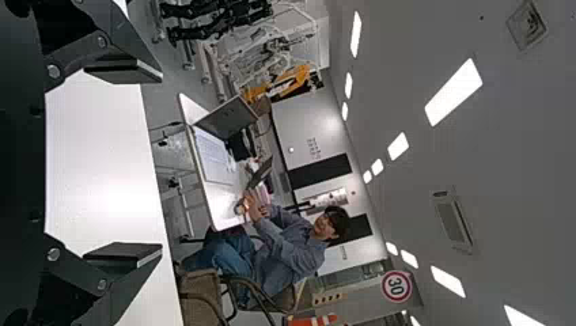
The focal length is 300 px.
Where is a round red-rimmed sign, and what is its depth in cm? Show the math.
Pixel: (397, 281)
Opposite edges: (397, 270), (397, 302)
Span in pixels = 302 - 270 = 32 px
Actual span: about 45.5 cm
Distance from the camera = focal length * actual span / span in pixels = 300 * 45.5 / 32 = 426.6 cm
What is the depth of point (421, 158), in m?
4.453
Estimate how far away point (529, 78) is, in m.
1.998
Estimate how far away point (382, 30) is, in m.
4.444
